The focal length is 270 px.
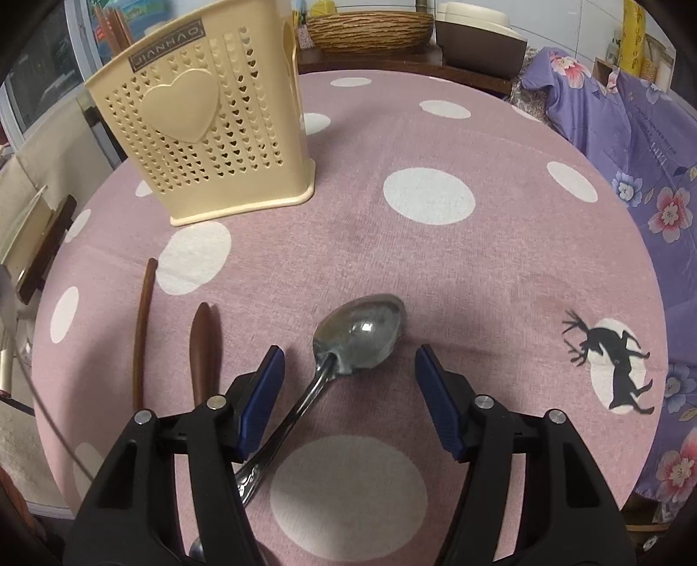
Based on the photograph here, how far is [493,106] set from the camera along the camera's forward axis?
303mm

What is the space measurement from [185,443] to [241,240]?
0.472 feet

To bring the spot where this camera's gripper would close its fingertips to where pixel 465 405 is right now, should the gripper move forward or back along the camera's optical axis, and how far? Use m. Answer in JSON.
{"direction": "back", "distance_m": 0.054}

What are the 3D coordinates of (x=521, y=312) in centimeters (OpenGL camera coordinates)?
(10.0, -1.8, -13.2)

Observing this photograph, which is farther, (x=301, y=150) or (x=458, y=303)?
(x=301, y=150)

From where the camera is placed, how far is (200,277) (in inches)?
6.42

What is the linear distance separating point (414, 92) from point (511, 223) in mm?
291

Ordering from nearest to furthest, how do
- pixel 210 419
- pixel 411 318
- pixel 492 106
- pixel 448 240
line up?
pixel 210 419, pixel 411 318, pixel 448 240, pixel 492 106

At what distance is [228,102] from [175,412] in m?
0.18

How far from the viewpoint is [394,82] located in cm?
36.1

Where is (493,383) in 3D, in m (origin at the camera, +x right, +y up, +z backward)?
(0.073, -0.052, -0.113)

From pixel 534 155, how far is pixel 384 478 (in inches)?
12.89

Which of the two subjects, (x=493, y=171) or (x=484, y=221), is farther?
(x=493, y=171)

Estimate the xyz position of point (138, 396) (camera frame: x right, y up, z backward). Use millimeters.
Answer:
(-130, -71, -116)

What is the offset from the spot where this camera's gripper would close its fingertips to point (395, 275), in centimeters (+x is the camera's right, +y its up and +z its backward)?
(2.6, 4.0, -2.3)

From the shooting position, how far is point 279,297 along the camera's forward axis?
150mm

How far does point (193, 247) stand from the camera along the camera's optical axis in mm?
179

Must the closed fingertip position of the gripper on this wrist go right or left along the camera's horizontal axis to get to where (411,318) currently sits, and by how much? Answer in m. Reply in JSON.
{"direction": "right", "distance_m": 0.032}

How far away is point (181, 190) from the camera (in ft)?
0.56

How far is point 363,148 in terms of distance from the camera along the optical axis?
231mm

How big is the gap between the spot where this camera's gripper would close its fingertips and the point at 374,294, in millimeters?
36

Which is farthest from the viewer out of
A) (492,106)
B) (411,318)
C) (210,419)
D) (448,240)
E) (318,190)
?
(492,106)

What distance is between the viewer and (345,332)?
4.67 inches

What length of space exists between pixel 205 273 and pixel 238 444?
0.13 metres

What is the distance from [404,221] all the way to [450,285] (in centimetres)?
5.6

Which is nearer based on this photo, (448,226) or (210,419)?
(210,419)

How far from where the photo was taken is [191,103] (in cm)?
11.1
